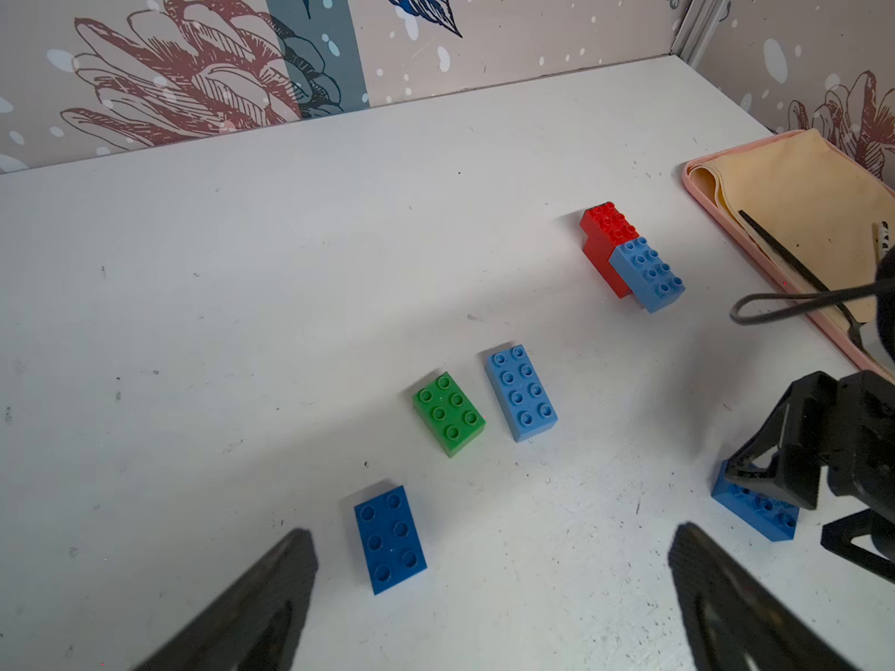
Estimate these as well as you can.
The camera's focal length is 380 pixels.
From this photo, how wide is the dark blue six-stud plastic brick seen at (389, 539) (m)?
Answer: 0.032
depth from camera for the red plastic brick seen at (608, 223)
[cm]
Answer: 35.5
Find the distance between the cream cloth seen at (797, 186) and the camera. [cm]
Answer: 48.0
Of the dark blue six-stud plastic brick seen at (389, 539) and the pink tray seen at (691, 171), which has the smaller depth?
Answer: dark blue six-stud plastic brick
